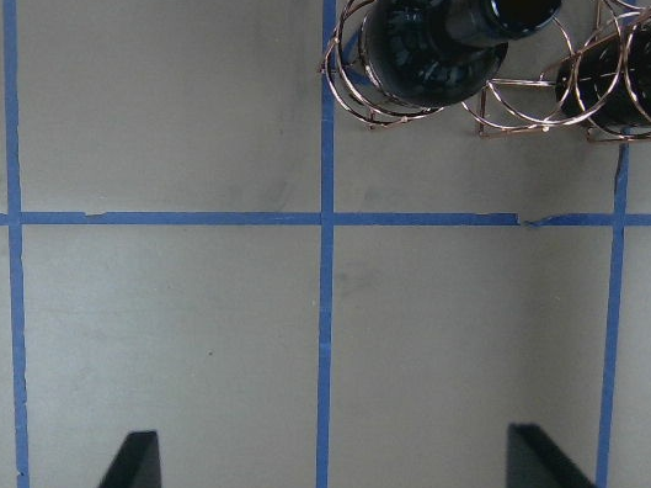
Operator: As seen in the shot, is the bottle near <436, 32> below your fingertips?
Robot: no
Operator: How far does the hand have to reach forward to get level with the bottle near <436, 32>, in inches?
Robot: 3.9
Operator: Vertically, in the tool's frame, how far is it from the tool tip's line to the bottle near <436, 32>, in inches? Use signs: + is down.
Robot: -5.3
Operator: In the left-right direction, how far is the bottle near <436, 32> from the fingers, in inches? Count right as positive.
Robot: 2.1
